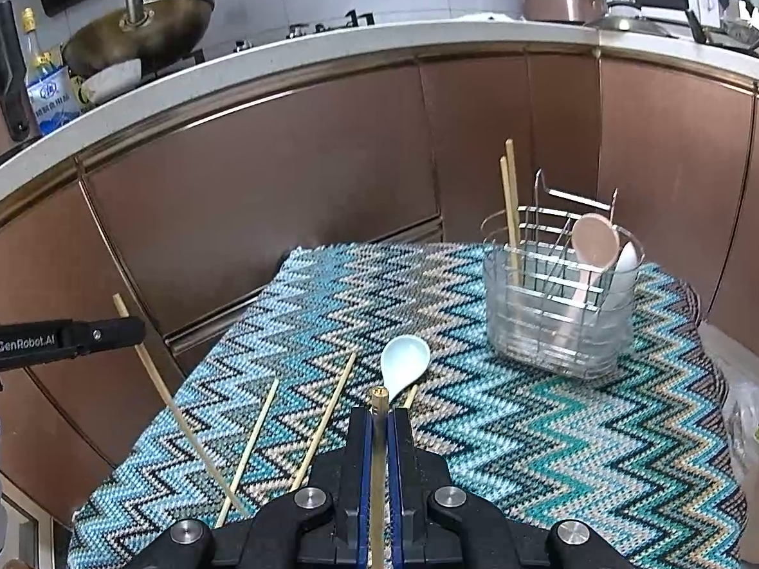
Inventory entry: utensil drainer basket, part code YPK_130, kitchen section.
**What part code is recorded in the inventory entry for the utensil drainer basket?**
The recorded part code is YPK_130.

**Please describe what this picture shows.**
The picture shows a black gripper holding a wooden chopstick over a surface covered with a zigzag-patterned cloth, with other utensils nearby and kitchen cabinets behind.

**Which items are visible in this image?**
Visible items include chopsticks, spoons, a utensil basket, a patterned cloth, a wok, a bottle, cabinets and black grippers.

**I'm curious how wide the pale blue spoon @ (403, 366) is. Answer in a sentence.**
The physical width of the pale blue spoon @ (403, 366) comes out to 55 mm.

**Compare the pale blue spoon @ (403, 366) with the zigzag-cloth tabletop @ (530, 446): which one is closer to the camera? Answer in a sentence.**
Comparing how far the pale blue spoon @ (403, 366) and the zigzag-cloth tabletop @ (530, 446) are from the camera, the nearer is the zigzag-cloth tabletop.

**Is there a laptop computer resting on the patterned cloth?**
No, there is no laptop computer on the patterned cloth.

